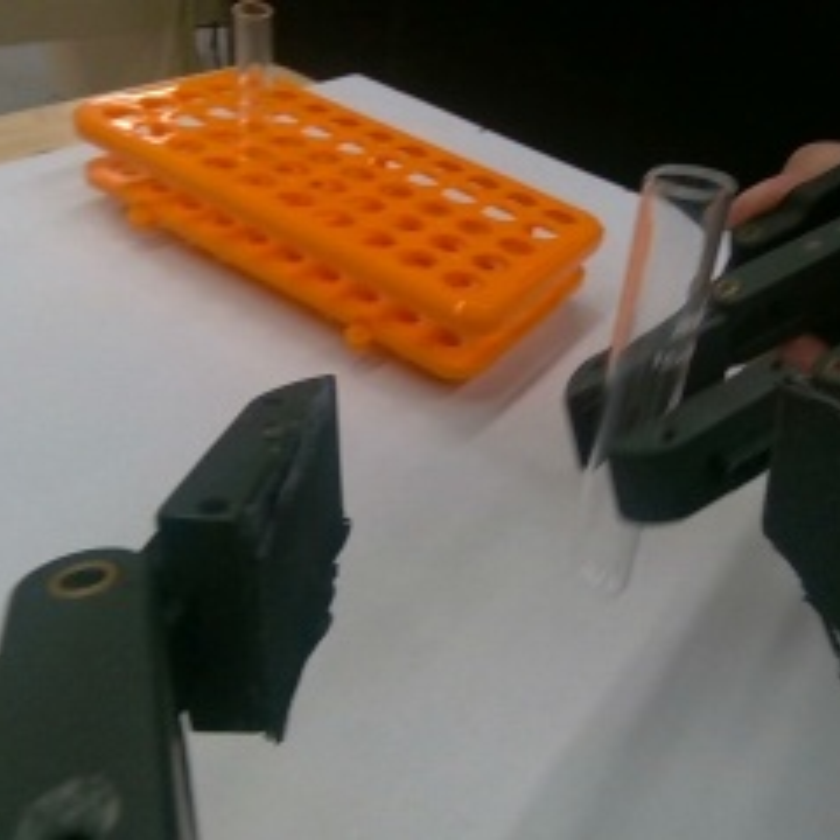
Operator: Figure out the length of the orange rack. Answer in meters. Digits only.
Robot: 0.248
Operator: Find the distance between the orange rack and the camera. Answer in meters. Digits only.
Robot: 0.336
